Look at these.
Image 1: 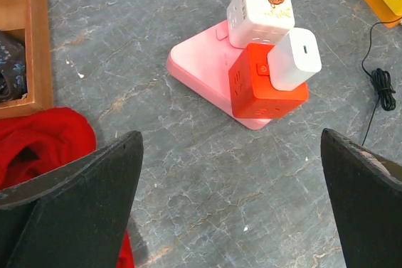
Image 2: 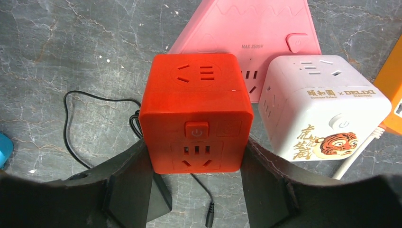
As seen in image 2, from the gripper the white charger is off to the right.
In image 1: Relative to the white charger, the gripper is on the left.
